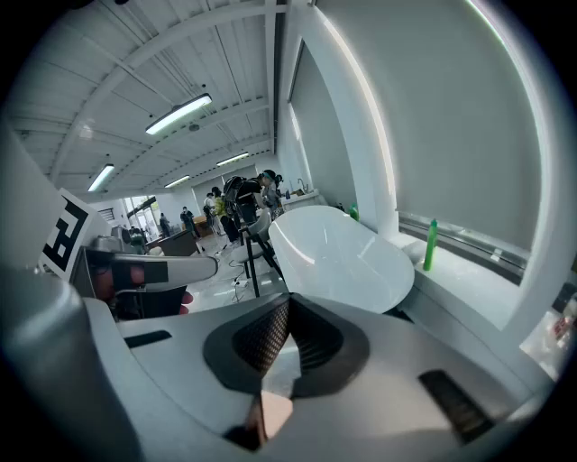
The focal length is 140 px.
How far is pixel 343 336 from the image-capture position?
0.052 metres

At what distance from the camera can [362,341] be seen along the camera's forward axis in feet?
0.152

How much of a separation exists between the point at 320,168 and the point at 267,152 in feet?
8.486

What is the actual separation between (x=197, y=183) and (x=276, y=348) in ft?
13.688

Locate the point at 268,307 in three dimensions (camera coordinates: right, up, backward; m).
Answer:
(-0.015, -0.050, -0.080)

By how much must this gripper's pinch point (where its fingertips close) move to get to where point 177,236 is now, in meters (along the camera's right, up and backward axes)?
(-1.970, -0.073, -1.837)

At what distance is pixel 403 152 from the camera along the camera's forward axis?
0.473 meters

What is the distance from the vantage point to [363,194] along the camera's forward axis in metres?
0.714

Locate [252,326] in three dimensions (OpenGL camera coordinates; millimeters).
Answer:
(-21, -51, -62)

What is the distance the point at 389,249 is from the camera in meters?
0.530

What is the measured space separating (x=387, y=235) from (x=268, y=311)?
0.812 meters

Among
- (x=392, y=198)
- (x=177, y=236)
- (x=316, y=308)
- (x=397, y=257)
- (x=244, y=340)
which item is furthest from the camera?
(x=177, y=236)

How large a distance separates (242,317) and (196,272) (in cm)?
7.8

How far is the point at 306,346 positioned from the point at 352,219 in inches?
33.62

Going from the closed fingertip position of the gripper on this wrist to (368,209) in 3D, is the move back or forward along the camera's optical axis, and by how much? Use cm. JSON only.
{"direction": "forward", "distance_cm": 60.6}

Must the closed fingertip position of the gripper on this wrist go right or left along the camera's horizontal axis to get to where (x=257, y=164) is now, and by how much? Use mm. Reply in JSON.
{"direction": "left", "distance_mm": 916}

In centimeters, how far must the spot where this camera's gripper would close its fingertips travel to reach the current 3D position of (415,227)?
85.1

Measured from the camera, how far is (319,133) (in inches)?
45.11

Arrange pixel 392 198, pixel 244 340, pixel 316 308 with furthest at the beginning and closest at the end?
pixel 392 198 → pixel 316 308 → pixel 244 340

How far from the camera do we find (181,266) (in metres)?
0.098

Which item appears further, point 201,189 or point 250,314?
point 201,189

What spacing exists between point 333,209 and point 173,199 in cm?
412.7

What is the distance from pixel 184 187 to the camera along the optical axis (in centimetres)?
304.3

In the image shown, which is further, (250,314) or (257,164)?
(257,164)

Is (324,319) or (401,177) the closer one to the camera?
(324,319)

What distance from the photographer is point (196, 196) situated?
3.192 metres

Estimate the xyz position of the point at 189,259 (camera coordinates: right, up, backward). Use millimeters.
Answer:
(-93, -27, -106)
